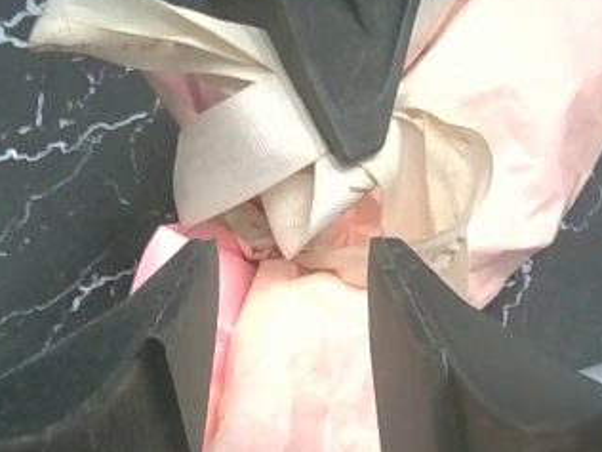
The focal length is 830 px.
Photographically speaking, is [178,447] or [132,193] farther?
[132,193]

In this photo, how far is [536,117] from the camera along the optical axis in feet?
0.88

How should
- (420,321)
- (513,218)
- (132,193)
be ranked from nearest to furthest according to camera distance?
(420,321)
(513,218)
(132,193)

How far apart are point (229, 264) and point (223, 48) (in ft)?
0.19

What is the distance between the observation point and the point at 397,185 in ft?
0.75

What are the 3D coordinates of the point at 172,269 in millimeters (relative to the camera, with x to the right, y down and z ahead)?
(-19, 6, 126)

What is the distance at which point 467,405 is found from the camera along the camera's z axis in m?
0.07

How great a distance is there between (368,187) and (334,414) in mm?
58

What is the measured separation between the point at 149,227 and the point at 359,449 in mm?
128

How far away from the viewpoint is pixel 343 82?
214 millimetres

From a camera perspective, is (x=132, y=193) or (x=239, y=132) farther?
(x=132, y=193)

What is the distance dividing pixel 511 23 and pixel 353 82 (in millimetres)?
91

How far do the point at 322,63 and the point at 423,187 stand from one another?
0.161 feet

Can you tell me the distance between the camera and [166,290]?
0.12 metres

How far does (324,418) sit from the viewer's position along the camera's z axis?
21.1cm

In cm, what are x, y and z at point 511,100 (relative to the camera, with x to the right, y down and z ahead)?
(6.9, -4.2, 27.0)

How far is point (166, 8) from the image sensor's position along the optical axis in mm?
206

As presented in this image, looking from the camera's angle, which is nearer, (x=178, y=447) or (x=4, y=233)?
(x=178, y=447)

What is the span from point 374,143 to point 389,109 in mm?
11

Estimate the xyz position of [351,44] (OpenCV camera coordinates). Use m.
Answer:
(0.013, -0.048, 0.217)

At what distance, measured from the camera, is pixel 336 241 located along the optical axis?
228mm

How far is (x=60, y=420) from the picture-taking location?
0.231ft

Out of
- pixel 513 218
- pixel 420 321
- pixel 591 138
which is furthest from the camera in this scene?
pixel 591 138
